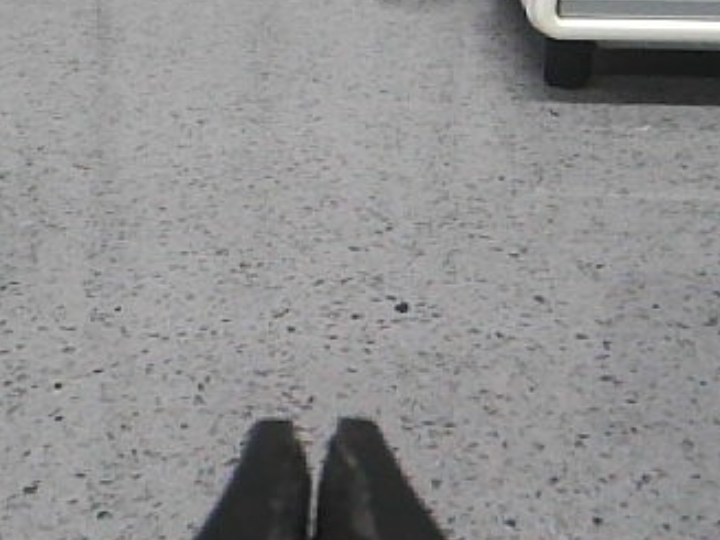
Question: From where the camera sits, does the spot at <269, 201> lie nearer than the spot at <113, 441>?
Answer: no

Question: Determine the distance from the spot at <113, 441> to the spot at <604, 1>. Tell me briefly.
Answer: Just about 23.7 cm.

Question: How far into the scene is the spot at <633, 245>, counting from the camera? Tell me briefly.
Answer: Depth: 31.3 cm.

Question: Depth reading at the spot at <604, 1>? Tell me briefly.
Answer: Close to 37.6 cm.

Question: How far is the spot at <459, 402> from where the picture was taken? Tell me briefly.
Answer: 25.0 cm or so.

